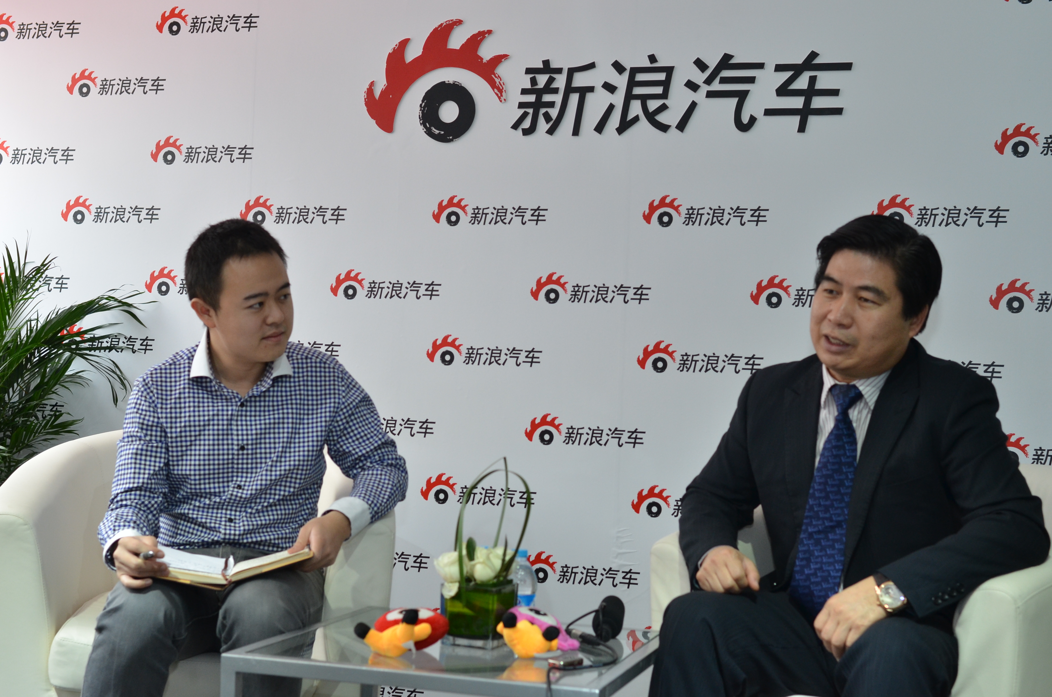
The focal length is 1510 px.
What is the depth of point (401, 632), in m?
2.53
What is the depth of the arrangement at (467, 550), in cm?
265.3
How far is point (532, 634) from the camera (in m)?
2.56
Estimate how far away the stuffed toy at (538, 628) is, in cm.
258.9
